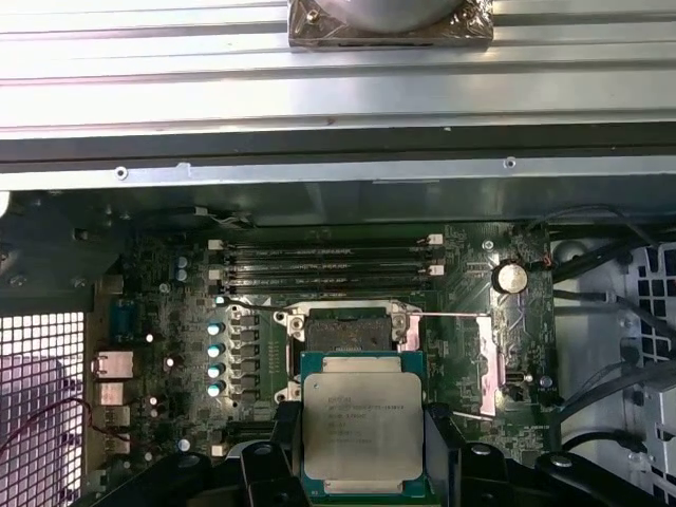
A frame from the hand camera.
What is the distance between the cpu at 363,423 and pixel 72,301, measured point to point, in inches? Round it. 8 inches
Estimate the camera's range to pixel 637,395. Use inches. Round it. 12 inches
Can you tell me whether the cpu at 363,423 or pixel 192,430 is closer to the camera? the cpu at 363,423
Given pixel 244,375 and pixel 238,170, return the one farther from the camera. pixel 244,375
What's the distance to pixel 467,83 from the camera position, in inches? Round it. 13 inches
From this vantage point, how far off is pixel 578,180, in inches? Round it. 6 inches
